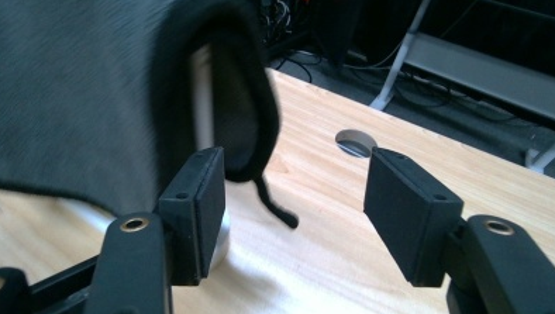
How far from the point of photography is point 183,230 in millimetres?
71

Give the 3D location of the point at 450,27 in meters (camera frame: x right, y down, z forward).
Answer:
(0.848, -0.638, 1.519)

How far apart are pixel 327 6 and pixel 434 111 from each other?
2.698 ft

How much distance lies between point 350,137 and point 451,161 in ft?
0.388

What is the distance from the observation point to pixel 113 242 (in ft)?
0.198

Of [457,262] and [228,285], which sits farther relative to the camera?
[228,285]

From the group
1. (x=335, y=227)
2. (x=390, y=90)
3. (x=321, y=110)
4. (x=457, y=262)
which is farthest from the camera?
(x=390, y=90)

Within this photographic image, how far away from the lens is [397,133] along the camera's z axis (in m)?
0.381

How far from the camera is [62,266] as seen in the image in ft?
0.699

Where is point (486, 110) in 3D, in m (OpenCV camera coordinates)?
(1.160, -0.258, 1.713)

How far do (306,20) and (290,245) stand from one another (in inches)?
74.10

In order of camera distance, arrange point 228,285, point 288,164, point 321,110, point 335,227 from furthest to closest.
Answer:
point 321,110
point 288,164
point 335,227
point 228,285

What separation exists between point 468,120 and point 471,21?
484mm

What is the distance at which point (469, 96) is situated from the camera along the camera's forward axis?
174.0 centimetres

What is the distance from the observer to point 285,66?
5.901 feet

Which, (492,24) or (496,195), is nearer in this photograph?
(496,195)

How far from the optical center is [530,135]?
1.579 metres

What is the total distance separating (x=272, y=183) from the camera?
29.6 cm

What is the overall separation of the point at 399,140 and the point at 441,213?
318 mm

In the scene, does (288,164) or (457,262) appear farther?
(288,164)

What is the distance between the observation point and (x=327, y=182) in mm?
306

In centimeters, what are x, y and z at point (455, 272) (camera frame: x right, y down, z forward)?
(4.1, 2.7, 7.1)

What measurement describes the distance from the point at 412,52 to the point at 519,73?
42.7 centimetres
